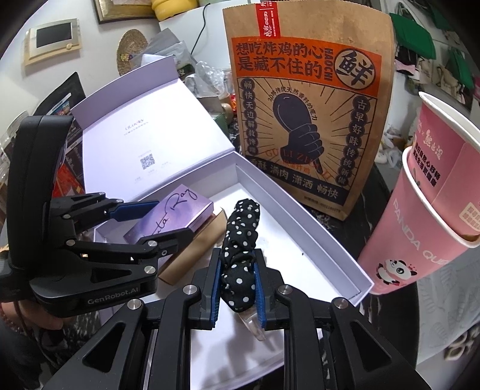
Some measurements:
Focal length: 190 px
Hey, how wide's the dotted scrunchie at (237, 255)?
About 2.1 centimeters, judging by the image.
